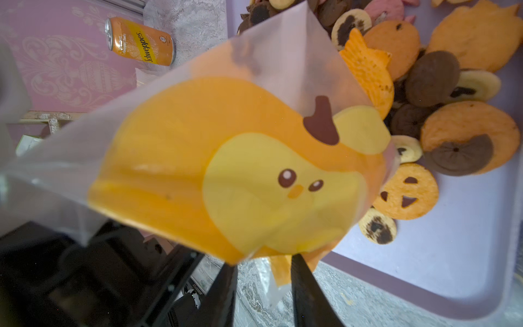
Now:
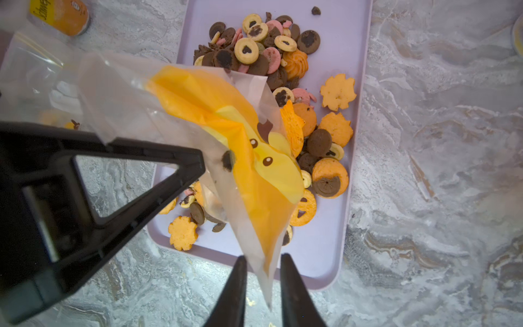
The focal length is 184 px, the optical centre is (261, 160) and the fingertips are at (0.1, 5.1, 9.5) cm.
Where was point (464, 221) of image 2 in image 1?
out of view
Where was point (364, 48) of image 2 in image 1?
out of view
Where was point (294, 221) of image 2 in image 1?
[396, 213]
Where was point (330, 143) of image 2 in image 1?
[457, 73]
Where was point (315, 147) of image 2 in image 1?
[421, 91]
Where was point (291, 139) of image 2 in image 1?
[367, 93]
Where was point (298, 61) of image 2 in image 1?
out of view
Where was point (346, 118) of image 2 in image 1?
[503, 4]
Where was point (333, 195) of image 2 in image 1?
[475, 171]
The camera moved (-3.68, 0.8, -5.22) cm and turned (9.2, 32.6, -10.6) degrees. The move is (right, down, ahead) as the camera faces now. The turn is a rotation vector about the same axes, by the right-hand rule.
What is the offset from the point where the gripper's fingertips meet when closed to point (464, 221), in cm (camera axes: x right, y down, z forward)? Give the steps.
Match in image 1: out of view, so can't triangulate
Depth by eye ≈ 20.3 cm
Right of the camera ≈ 22.5 cm
Down from the camera ≈ 6.3 cm
Offset = (right, down, depth) - fingertips = (22.5, 6.3, 20.3) - (0.1, 5.1, 9.5) = (22.4, 1.2, 10.8) cm
Would closing now pinch that exact spot? no
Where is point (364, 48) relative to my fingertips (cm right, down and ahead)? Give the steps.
Match in image 1: out of view, so can't triangulate
Depth by eye ≈ 23.5 cm
Right of the camera ≈ 13.1 cm
Down from the camera ≈ -13.4 cm
Offset = (right, down, depth) - fingertips = (13.1, -13.4, 23.5) - (0.1, 5.1, 9.5) = (13.0, -18.5, 14.0) cm
Would closing now pinch that exact spot? no
